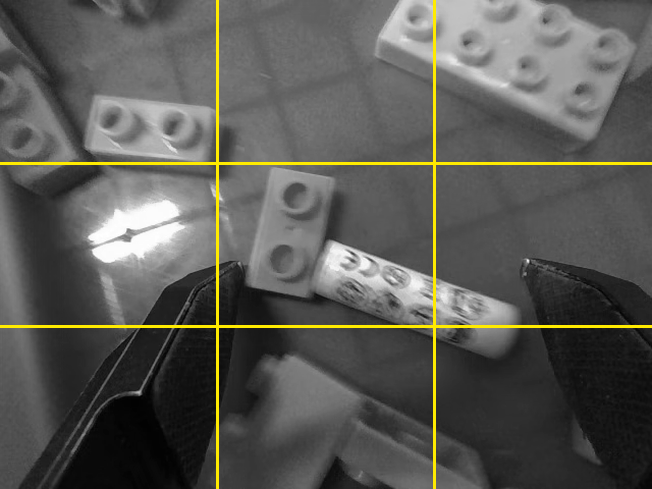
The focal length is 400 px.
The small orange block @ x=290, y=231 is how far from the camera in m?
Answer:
I'd say 0.10 metres.
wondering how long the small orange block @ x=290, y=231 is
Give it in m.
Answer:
around 0.03 metres
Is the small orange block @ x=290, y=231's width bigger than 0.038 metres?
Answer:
no
